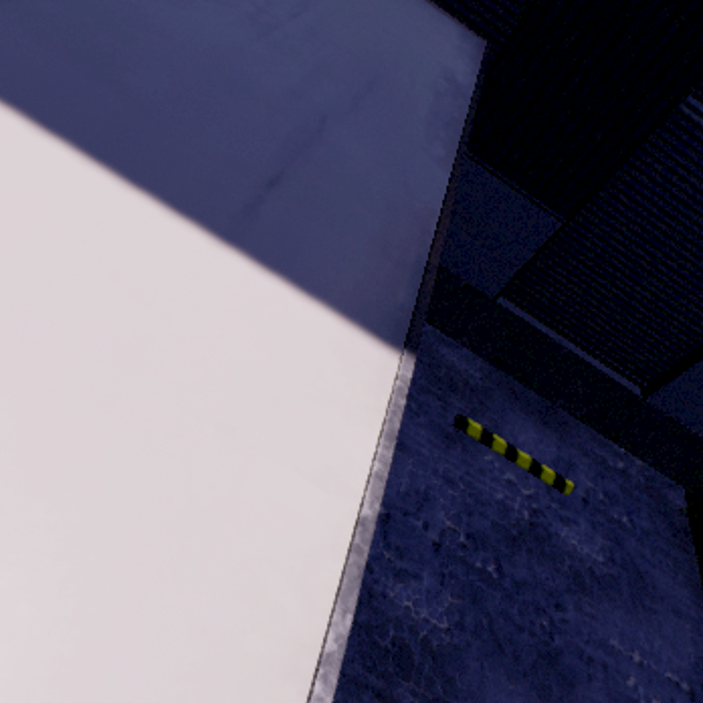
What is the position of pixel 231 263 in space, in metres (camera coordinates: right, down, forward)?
(-0.48, -0.32, 2.59)

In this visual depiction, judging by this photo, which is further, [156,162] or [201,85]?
[201,85]

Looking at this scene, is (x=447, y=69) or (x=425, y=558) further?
(x=425, y=558)

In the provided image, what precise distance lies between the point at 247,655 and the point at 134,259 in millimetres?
1433

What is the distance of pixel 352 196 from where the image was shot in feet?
11.7

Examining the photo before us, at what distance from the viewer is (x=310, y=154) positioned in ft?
12.0

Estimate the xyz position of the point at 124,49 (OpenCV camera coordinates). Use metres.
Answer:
(-1.13, -1.44, 3.37)

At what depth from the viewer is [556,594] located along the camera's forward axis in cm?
850

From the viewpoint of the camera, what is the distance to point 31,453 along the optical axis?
1.56 metres

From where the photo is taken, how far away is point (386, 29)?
250 inches

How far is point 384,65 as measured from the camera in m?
5.54

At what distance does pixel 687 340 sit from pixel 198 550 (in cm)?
1016

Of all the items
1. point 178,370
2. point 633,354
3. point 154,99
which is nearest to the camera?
point 178,370

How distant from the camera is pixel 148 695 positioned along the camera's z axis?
4.22ft

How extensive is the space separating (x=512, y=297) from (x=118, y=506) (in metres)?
9.48

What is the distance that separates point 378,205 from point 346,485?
2027 millimetres

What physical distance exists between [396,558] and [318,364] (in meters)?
5.68

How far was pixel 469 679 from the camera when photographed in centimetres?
682

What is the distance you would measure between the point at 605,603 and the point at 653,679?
1.12 meters

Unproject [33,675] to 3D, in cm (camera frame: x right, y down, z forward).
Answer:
(-65, 67, 120)

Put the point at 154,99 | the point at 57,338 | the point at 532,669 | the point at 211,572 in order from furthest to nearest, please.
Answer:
1. the point at 532,669
2. the point at 154,99
3. the point at 57,338
4. the point at 211,572

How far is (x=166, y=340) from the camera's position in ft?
6.88

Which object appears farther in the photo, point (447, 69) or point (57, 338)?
point (447, 69)
